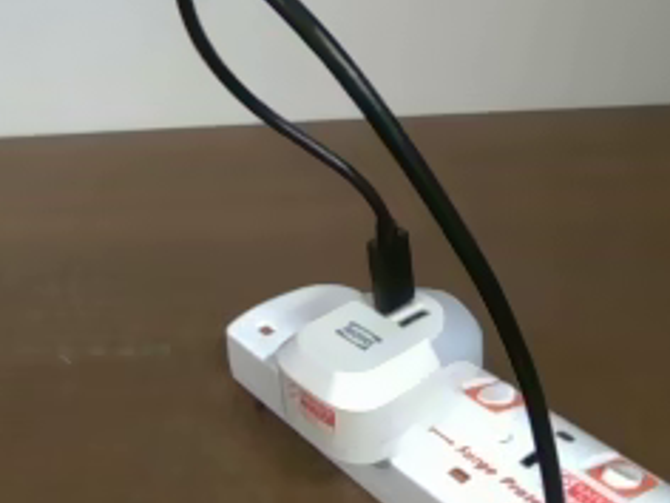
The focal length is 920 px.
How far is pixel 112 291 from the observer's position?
1.475ft

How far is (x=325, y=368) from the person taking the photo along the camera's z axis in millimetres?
319

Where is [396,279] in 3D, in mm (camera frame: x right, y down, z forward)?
(22, 10, 339)

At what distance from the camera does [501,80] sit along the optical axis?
24.07 inches

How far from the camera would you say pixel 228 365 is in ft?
1.30

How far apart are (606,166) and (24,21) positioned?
0.38 meters

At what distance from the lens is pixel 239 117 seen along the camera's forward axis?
2.041 feet

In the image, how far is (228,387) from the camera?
383 millimetres

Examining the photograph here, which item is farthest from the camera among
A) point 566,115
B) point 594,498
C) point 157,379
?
point 566,115

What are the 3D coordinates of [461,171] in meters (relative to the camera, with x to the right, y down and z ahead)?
(0.073, -0.046, 0.538)

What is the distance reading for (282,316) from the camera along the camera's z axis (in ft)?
1.22

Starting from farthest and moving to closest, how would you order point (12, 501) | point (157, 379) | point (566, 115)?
point (566, 115) → point (157, 379) → point (12, 501)

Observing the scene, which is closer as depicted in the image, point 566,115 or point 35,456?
point 35,456

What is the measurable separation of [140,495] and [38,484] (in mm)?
41

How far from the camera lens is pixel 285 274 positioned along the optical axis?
0.46m

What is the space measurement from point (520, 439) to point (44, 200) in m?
0.34

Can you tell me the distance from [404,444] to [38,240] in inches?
10.70

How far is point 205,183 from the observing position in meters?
0.55

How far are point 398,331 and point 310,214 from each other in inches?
7.37

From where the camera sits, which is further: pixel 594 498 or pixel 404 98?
pixel 404 98

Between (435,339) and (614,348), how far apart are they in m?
0.10

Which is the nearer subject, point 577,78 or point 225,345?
point 225,345

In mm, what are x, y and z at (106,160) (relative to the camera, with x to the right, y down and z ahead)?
(-146, -58, 582)
